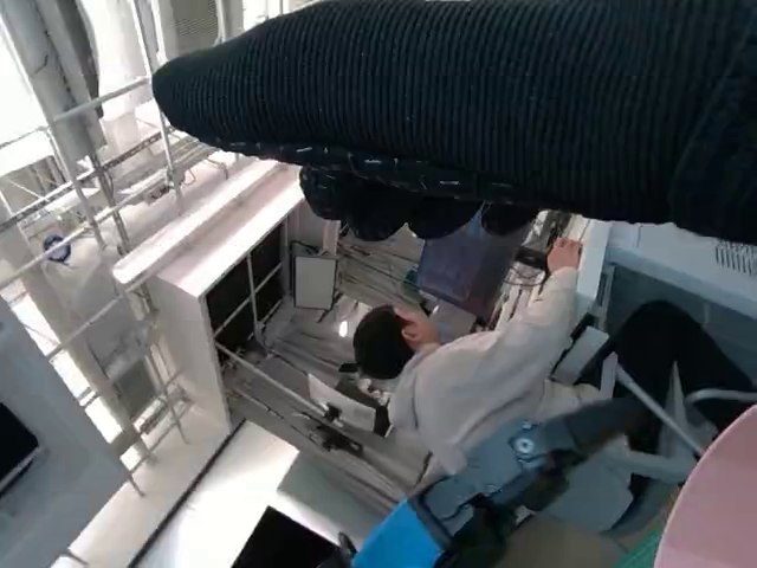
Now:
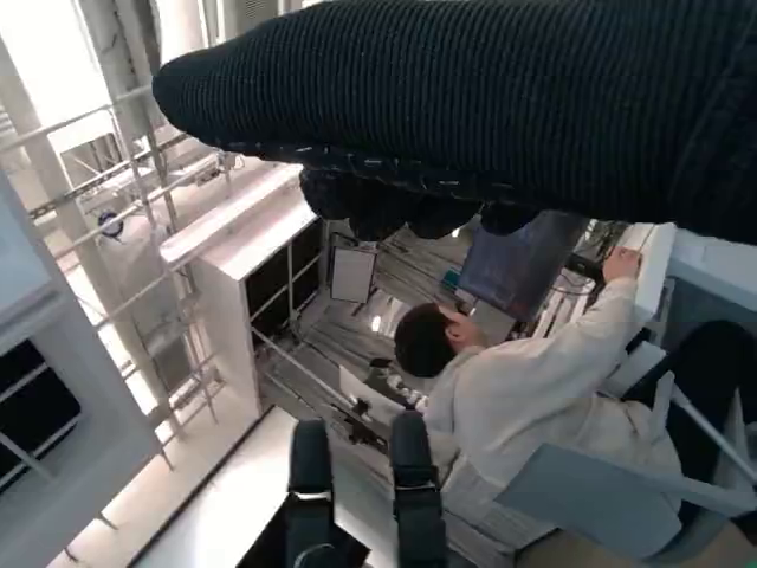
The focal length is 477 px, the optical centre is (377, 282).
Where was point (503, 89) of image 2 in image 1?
on the gripper
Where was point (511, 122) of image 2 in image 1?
on the gripper
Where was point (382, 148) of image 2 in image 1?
on the gripper
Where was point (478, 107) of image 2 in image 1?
on the gripper
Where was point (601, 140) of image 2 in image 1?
on the gripper
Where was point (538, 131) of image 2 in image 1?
on the gripper
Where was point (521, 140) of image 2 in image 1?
on the gripper
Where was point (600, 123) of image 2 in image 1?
on the gripper
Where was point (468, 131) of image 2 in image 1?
on the gripper
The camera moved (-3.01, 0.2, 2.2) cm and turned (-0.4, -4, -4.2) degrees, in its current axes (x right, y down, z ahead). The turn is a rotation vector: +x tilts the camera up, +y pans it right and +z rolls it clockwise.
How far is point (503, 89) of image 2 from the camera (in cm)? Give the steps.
Match in image 1: it moves with the camera, so can't triangulate
Depth ≈ 7.2 cm
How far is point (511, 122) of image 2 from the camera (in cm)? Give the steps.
Match in image 1: it moves with the camera, so can't triangulate
Depth ≈ 7.3 cm
